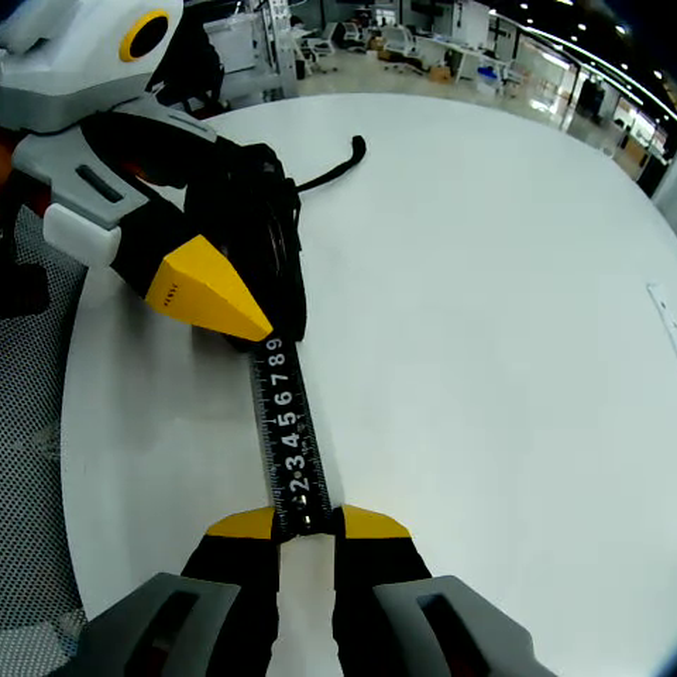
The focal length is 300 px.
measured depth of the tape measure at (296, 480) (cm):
11
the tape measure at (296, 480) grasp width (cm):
2
